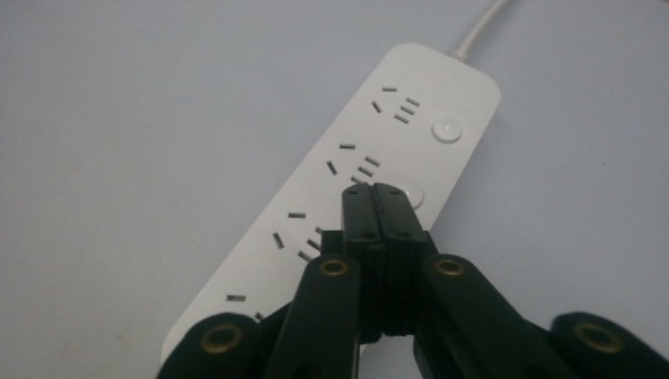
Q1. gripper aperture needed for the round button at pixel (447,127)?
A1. 1.4 cm

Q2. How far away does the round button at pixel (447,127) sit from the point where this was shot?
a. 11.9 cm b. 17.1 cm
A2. b

